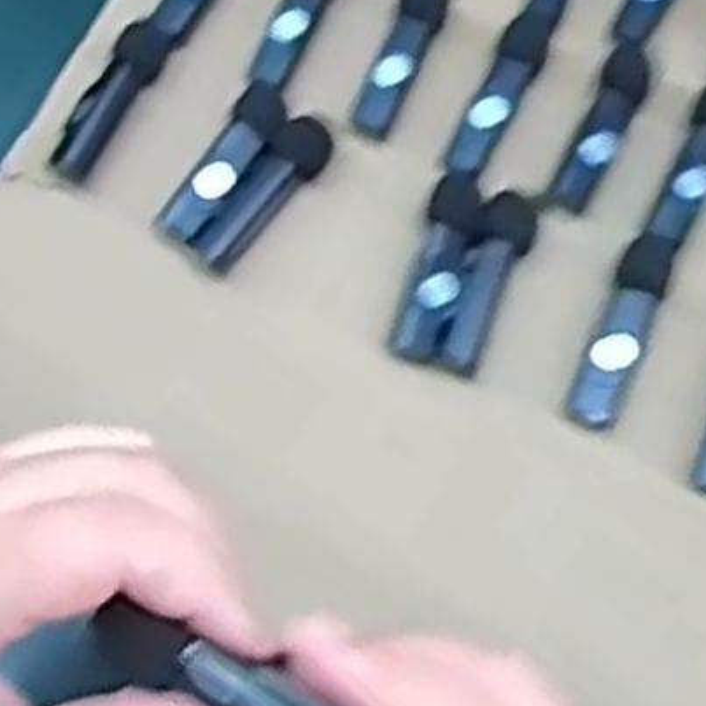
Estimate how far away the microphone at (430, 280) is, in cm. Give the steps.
Edge pixels: (464, 174), (409, 362)
Actual size across the view ~ 6.5 cm
Size in the image = sqrt((464 - 409)**2 + (362 - 174)**2) = 196 px
Focal length ~ 1310 px
Depth = focal length * actual size / size in the image = 1310 * 6.5 / 196 = 43.4 cm
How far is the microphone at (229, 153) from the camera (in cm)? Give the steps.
Edge pixels: (275, 90), (171, 240)
Actual size across the view ~ 6.3 cm
Size in the image = sqrt((275 - 171)**2 + (240 - 90)**2) = 183 px
Depth = focal length * actual size / size in the image = 1310 * 6.3 / 183 = 45.1 cm
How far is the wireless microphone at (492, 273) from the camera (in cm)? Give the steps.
Edge pixels: (518, 194), (460, 377)
Actual size across the view ~ 6.4 cm
Size in the image = sqrt((518 - 460)**2 + (377 - 194)**2) = 192 px
Depth = focal length * actual size / size in the image = 1310 * 6.4 / 192 = 43.7 cm
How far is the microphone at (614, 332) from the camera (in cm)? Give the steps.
Edge pixels: (659, 235), (584, 427)
Actual size across the view ~ 6.7 cm
Size in the image = sqrt((659 - 584)**2 + (427 - 235)**2) = 206 px
Depth = focal length * actual size / size in the image = 1310 * 6.7 / 206 = 42.6 cm
